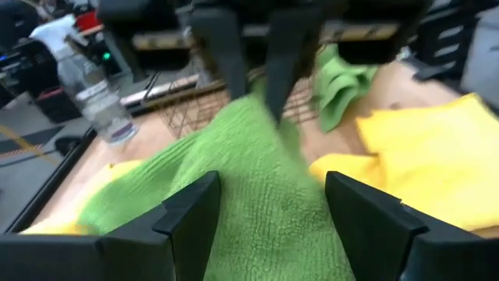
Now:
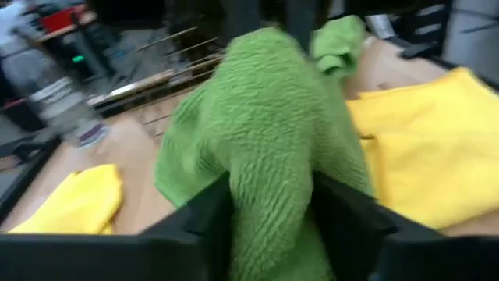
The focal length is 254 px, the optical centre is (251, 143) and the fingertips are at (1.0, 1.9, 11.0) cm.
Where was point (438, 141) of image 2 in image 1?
[438, 163]
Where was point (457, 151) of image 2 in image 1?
[456, 172]
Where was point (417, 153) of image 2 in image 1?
[418, 172]
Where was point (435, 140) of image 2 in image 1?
[435, 162]
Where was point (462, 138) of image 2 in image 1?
[461, 162]
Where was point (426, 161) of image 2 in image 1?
[426, 180]
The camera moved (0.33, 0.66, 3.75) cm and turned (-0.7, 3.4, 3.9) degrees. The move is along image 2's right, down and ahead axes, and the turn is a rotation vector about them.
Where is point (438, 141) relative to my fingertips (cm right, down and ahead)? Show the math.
Same point in image 1: (438, 163)
Lens distortion: small
Without the rotation = (438, 163) rotated by (0.7, -3.4, -3.9) degrees = (416, 147)
Parallax in x = 416 − 438 = -22 px
Pixels from centre = 416 − 251 = 165 px
Depth = (focal length × move right − pixels from centre × move ahead) ÷ parallax = (254 × 0.33 − 165 × 3.75) ÷ (-22) = (83.82 − 618.75) ÷ (-22) = -534.93 ÷ (-22) = 24.3 cm
Right of the camera ≈ 18.2 cm
Down from the camera ≈ -0.1 cm
Offset = (right, down, depth) − fingertips = (18.2, -0.1, 24.3) − (1.0, 1.9, 11.0) = (17.2, -2.0, 13.3) cm
Between the fingers? no
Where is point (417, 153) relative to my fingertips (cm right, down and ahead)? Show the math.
Same point in image 1: (418, 172)
Lens distortion: small
Without the rotation = (418, 172) rotated by (0.7, -3.4, -3.9) degrees = (398, 157)
Parallax in x = 398 − 417 = -19 px
Pixels from centre = 398 − 251 = 147 px
Depth = (focal length × move right − pixels from centre × move ahead) ÷ parallax = (254 × 0.33 − 147 × 3.75) ÷ (-19) = (83.82 − 551.25) ÷ (-19) = -467.43 ÷ (-19) = 24.6 cm
Right of the camera ≈ 16.3 cm
Down from the camera ≈ 1.0 cm
Offset = (right, down, depth) − fingertips = (16.3, 1.0, 24.6) − (1.0, 1.9, 11.0) = (15.3, -0.9, 13.6) cm
Between the fingers? no
